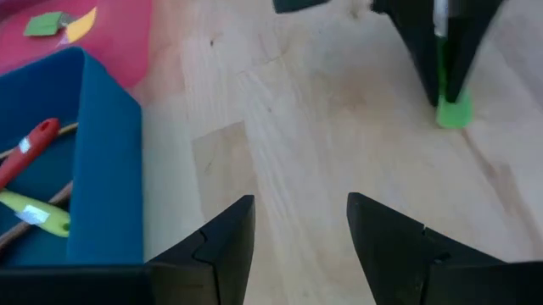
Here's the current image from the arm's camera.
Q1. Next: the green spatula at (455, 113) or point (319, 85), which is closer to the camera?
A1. green spatula at (455, 113)

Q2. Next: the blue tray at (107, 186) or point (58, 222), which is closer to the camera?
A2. blue tray at (107, 186)

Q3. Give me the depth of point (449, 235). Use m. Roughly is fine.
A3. 0.16

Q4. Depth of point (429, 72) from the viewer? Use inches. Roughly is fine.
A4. 7

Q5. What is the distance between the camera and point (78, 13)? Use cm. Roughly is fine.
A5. 33

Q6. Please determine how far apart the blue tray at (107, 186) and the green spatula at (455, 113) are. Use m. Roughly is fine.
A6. 0.23

